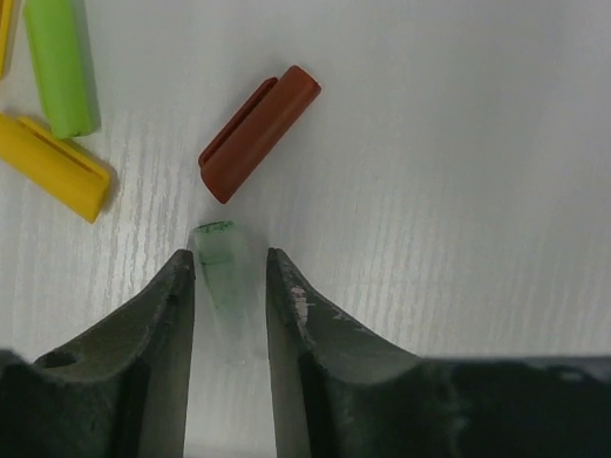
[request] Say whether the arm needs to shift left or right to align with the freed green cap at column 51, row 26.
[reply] left
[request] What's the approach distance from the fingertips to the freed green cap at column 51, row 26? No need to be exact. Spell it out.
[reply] four centimetres
